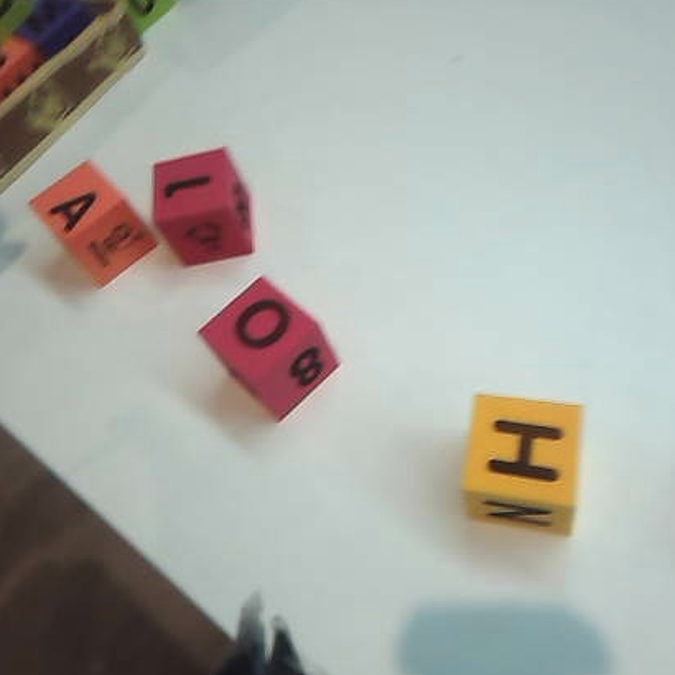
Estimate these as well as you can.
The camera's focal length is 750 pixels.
gripper advance to level with the H-topped yellow block: 8.1 inches
TCP lateral offset to the H-topped yellow block: Right by 3.5 inches
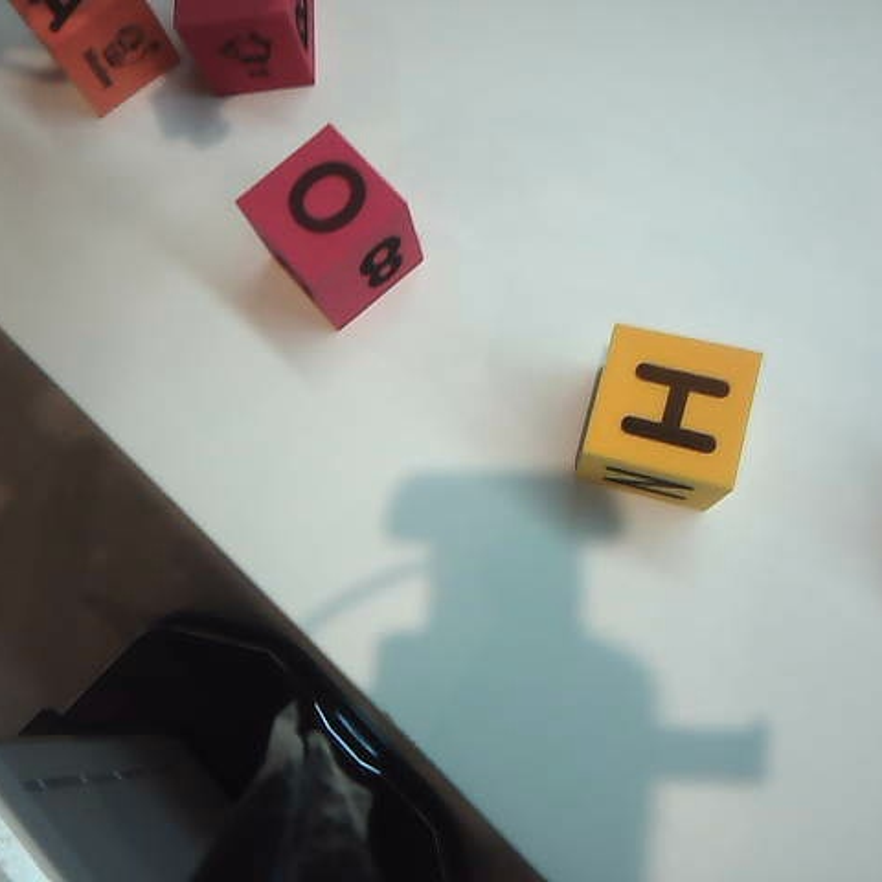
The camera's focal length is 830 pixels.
gripper advance to level with the orange block at [111, 45]: 13.6 inches
TCP lateral offset to the orange block at [111, 45]: Left by 4.7 inches
